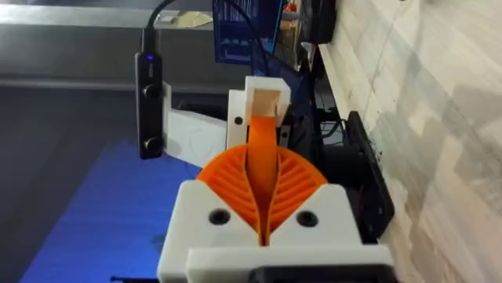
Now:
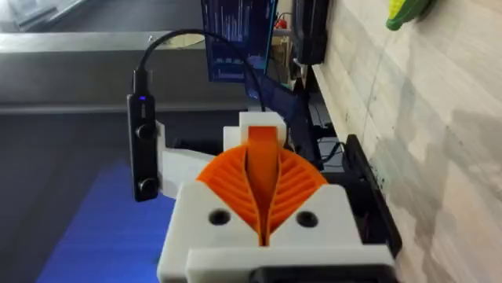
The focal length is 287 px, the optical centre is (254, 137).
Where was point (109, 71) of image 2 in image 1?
[115, 48]
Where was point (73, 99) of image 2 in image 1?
[79, 74]
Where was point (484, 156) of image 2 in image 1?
[481, 121]
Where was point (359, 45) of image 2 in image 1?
[367, 22]
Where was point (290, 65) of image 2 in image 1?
[297, 50]
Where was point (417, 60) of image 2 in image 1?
[423, 32]
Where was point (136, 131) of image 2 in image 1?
[143, 90]
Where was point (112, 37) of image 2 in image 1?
[120, 13]
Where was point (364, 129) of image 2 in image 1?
[366, 105]
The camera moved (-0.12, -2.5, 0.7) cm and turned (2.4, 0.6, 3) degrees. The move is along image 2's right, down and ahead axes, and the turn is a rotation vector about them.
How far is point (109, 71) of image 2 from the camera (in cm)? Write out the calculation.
Match in image 1: (115, 48)
Lens distortion: small
With the camera's turn undone = (115, 48) rotated by (-2.4, -0.6, -3) degrees = (109, 68)
Disparity in y = 68 - 71 = -3 px, too small to triangulate
Depth: about 195.0 cm
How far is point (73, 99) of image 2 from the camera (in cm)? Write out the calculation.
Match in image 1: (79, 74)
Lens distortion: small
With the camera's turn undone = (79, 74) rotated by (-2.4, -0.6, -3) degrees = (73, 95)
Disparity in y = 95 - 99 = -4 px, too small to triangulate
Depth: about 213.2 cm
